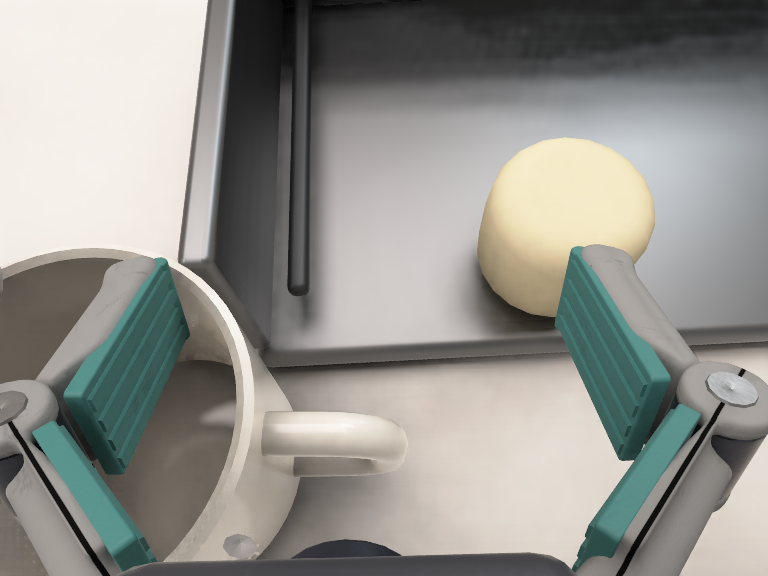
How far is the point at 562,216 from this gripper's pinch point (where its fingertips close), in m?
0.073

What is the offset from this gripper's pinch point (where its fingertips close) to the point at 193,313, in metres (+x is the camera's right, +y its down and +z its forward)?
(-0.054, 0.007, 0.024)

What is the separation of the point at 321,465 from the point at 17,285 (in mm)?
102

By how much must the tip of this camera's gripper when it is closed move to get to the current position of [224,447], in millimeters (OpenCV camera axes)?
(-56, 59, 63)

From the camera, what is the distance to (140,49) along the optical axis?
289 mm

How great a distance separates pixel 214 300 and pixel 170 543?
0.107 meters

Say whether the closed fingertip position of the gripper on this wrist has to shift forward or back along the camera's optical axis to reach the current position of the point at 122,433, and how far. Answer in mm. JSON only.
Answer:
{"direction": "back", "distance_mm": 31}

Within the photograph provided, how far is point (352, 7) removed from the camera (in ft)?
0.925

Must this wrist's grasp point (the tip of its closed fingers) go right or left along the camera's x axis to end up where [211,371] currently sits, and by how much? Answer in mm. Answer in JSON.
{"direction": "left", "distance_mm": 64}

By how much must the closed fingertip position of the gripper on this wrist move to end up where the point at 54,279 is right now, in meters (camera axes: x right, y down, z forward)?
(-0.085, -0.003, 0.007)

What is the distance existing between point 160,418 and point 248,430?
10.3 centimetres

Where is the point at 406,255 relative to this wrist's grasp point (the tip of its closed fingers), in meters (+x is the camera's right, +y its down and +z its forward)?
(0.013, -0.014, 0.087)

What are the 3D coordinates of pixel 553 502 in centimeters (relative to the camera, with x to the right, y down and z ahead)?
(6.2, 7.8, 19.5)

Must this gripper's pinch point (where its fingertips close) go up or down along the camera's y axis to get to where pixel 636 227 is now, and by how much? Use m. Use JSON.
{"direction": "up", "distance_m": 0.019}

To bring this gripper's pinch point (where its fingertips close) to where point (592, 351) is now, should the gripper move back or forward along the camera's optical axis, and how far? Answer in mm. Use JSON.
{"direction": "back", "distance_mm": 18}

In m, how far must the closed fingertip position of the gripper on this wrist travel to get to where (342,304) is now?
0.080

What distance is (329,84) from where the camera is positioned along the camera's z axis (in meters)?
0.261

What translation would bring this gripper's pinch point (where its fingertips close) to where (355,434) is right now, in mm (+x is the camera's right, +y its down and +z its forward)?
(-4, 35, -7)

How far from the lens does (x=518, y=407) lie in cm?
20.9

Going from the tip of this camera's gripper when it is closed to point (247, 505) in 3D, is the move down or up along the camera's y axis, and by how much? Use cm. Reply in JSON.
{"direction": "down", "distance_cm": 5.2}
